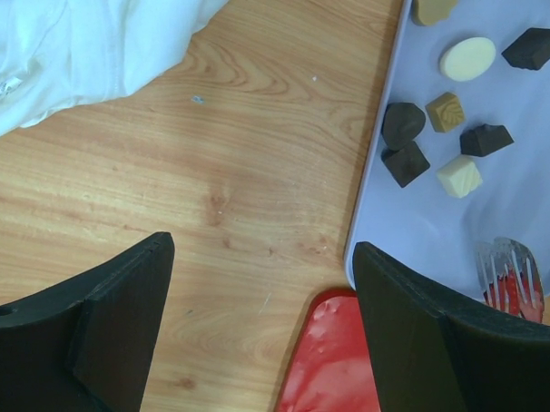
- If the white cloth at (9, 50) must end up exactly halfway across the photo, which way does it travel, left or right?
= right
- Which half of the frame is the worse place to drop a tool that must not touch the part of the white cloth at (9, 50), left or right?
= left
